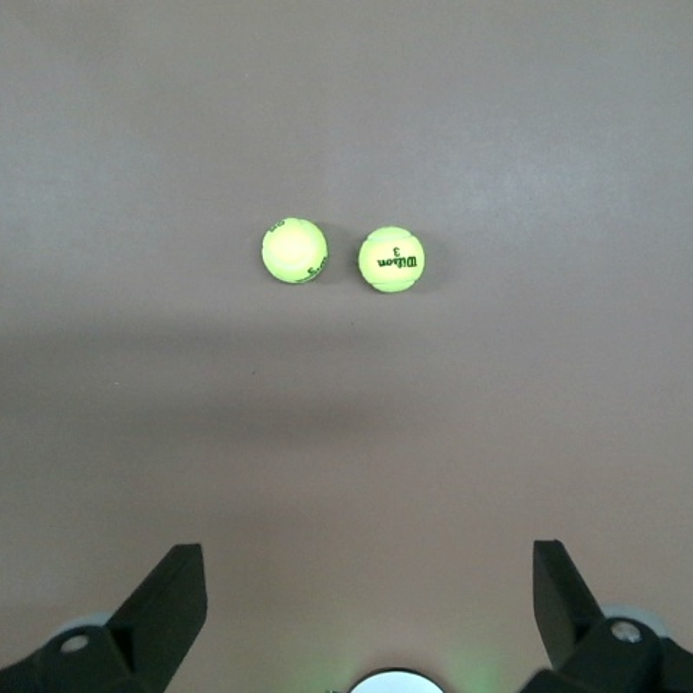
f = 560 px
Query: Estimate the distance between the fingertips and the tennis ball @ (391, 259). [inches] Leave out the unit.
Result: 16.7
